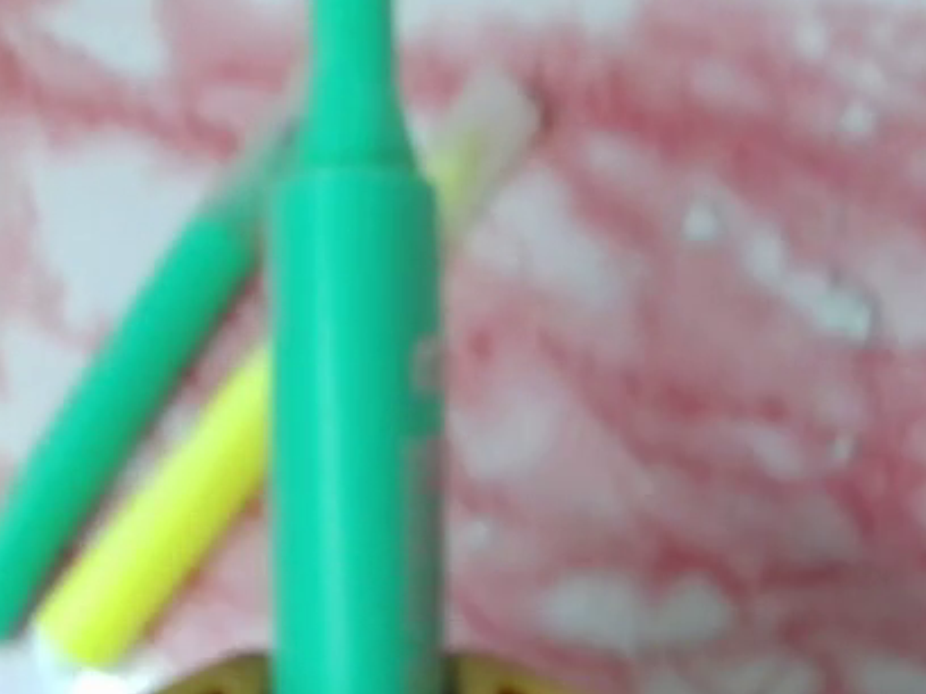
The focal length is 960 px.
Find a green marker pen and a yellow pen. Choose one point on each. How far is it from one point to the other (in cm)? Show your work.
Green marker pen: pixel (355, 225), depth: about 7.3 cm
Yellow pen: pixel (157, 538), depth: about 14.9 cm
Offset across the image: about 6.1 cm
Depth offset = 14.9 - 7.3 = 7.6 cm
Distance = sqrt(offset across the image^2 + depth offset^2) = sqrt(6.1^2 + 7.6^2) = 9.7 cm
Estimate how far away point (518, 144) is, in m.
0.170
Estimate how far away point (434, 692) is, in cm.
7.0
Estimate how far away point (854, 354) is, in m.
0.139
